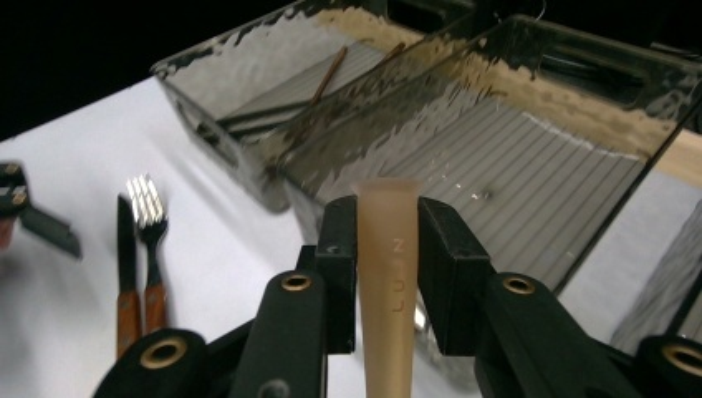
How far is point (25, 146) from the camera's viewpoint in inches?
14.74

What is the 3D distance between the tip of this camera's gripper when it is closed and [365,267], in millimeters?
28

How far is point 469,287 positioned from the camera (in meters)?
0.070

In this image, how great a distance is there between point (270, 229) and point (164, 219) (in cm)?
9.2

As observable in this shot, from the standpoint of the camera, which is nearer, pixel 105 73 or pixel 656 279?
pixel 656 279

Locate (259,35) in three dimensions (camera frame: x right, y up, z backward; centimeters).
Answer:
(-9.2, 16.3, -35.8)

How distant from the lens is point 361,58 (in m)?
0.428

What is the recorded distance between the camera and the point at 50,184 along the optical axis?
33.5cm

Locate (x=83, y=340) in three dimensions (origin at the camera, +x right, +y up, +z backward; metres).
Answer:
(-0.175, -0.093, -0.234)

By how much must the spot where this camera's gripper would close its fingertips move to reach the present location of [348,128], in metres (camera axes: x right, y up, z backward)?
(-0.010, 0.054, -0.130)

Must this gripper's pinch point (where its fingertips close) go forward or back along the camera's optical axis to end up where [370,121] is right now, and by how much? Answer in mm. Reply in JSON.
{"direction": "forward", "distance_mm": 142}

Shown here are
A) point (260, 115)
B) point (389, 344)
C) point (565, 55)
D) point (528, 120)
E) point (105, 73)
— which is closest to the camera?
point (389, 344)

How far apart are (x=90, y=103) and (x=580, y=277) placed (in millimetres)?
551

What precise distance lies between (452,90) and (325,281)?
28.1cm

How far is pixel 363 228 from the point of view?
88 mm

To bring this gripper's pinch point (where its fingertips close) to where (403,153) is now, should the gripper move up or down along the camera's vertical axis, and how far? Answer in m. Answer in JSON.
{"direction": "up", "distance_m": 0.045}

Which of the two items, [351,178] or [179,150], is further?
[179,150]

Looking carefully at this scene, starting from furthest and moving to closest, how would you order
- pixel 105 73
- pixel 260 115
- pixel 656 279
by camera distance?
pixel 105 73 → pixel 260 115 → pixel 656 279

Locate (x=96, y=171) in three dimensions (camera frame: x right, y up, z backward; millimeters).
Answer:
(-242, 26, -341)

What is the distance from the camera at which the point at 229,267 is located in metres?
0.260

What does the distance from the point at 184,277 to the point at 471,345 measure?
236 mm

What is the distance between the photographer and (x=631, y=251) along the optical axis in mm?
241

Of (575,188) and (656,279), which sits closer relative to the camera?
(656,279)

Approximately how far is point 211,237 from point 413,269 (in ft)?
0.752

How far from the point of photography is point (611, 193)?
273 millimetres

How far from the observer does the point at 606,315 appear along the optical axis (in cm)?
21.5

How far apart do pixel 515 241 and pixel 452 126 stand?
0.130 meters
